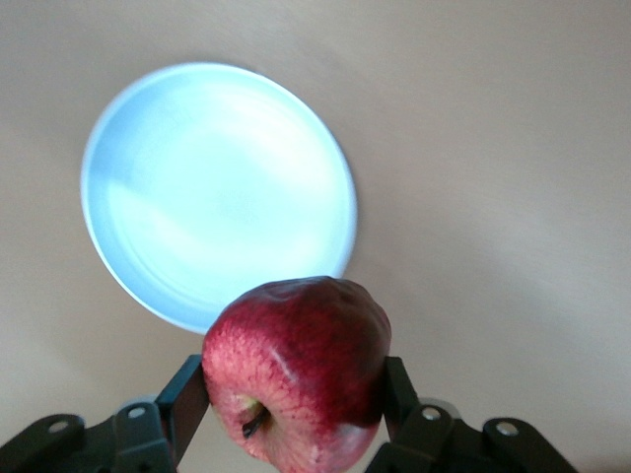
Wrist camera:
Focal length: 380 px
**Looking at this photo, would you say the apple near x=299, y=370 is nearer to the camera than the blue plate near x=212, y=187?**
Yes.

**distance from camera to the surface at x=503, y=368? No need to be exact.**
The depth is 33 cm.

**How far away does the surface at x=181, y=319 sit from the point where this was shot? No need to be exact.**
About 31 cm.

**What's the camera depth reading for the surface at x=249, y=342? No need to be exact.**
Depth: 13 cm.

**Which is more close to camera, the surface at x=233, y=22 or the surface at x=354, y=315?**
I'd say the surface at x=354, y=315.

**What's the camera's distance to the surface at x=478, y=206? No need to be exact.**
Somewhere near 29 cm.

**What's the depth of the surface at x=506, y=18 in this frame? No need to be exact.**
That's 25 cm.

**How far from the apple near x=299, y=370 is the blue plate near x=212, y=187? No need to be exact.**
20 cm or so.

